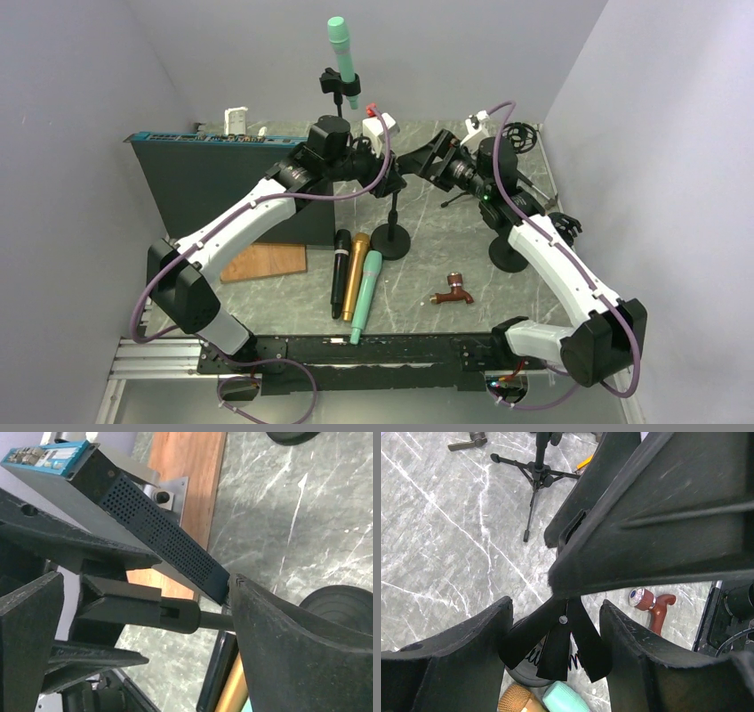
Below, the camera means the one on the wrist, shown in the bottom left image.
What is the Euclidean distance from the gripper fingertips to the pole seen at (163, 615)? Answer in a sentence. Answer: The fingertips are 0.034 m from the pole seen at (163, 615).
